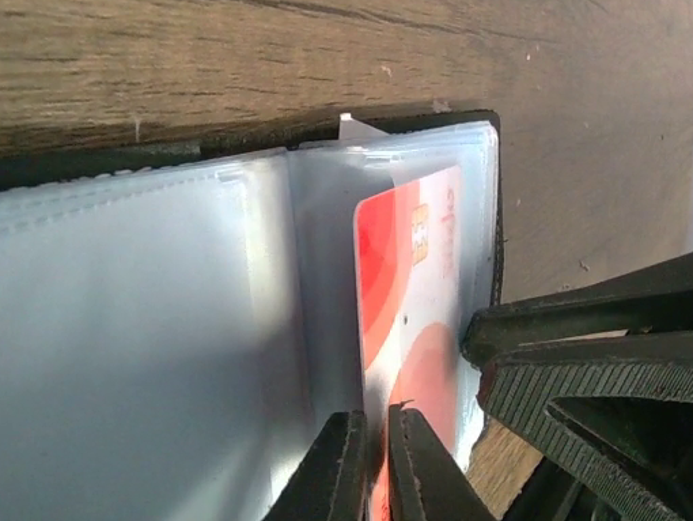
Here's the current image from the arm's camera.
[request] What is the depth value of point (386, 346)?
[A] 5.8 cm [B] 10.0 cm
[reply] [B]
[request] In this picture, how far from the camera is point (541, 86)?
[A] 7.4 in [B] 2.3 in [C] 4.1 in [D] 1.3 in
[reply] [A]
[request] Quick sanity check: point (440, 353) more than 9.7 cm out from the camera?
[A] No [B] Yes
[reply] [B]
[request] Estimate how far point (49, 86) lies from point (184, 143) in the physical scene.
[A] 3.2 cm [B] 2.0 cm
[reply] [B]
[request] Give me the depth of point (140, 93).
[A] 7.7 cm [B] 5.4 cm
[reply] [A]
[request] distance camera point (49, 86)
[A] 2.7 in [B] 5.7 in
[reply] [A]
